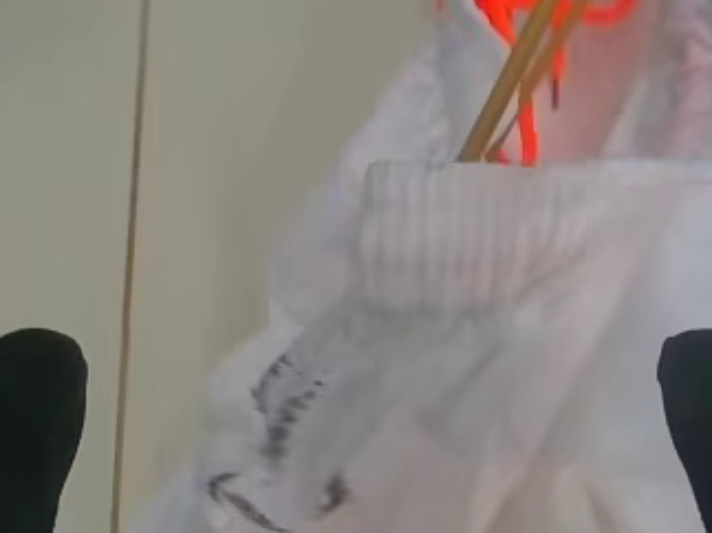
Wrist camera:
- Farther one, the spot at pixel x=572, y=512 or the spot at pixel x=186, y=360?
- The spot at pixel x=186, y=360
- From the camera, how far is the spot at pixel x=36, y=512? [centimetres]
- 8.2 cm
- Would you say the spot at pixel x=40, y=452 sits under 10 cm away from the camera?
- Yes
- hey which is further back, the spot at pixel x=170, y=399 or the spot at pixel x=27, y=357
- The spot at pixel x=170, y=399
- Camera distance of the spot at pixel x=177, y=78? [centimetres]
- 39.7 cm
